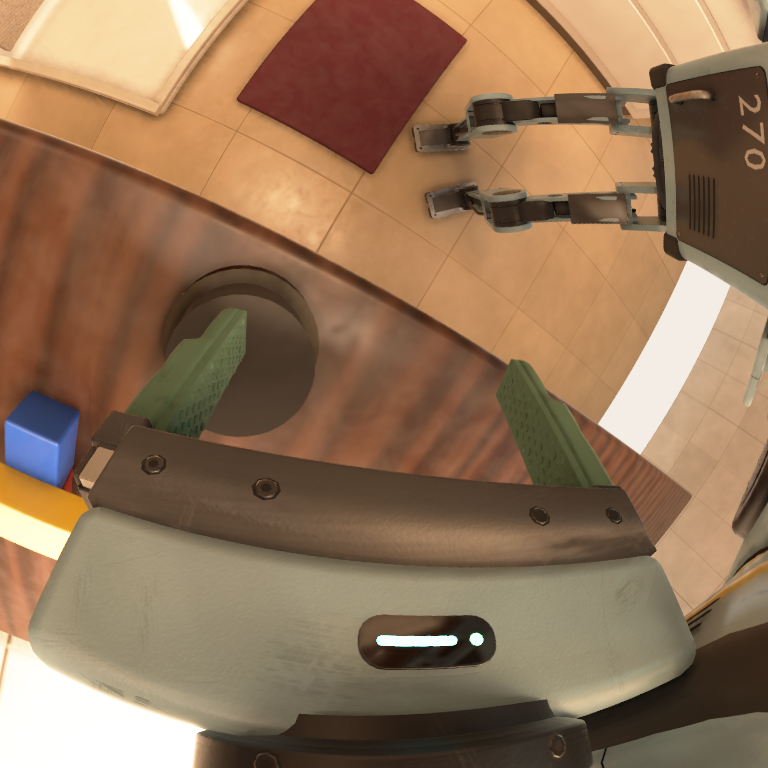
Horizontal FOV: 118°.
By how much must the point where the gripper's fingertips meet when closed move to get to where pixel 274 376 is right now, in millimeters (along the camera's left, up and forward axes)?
(64, -8, 65)

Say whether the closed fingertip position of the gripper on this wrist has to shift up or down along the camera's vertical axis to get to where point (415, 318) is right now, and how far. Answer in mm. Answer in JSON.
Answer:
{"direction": "up", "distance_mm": 40}

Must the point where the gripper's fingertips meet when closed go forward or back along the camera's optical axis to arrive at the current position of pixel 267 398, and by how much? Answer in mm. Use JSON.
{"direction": "forward", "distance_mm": 70}

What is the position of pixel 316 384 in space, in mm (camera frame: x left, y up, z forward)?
(53, 0, 291)

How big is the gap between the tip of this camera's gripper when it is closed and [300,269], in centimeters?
13.0

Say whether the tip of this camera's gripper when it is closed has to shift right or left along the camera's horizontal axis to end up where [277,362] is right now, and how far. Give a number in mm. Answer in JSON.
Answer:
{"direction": "left", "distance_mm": 61}

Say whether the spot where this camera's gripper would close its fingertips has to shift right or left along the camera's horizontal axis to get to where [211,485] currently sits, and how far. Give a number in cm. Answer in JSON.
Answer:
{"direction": "left", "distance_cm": 2.6}

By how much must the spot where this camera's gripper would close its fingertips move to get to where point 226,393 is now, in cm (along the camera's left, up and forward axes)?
(9.3, -1.8, 5.9)

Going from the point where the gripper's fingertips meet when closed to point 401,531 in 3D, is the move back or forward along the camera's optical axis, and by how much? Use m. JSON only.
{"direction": "back", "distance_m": 0.096}

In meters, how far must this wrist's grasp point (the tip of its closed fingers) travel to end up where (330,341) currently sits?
0.134

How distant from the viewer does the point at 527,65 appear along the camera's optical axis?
38.08 inches

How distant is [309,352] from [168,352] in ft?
0.276

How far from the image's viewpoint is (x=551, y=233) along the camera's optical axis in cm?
132.2

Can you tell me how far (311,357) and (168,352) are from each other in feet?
0.281

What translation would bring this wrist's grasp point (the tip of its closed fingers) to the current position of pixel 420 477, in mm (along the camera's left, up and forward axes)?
(-9, -30, -84)

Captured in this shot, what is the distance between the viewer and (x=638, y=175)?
133.3 cm

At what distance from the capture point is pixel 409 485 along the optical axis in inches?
2.58

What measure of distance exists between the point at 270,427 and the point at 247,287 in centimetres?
8.9

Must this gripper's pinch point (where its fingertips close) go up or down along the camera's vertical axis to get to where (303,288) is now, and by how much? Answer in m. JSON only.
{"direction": "up", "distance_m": 0.055}

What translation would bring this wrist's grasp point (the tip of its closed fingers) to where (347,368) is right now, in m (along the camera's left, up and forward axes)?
(0.027, 0.000, 0.141)
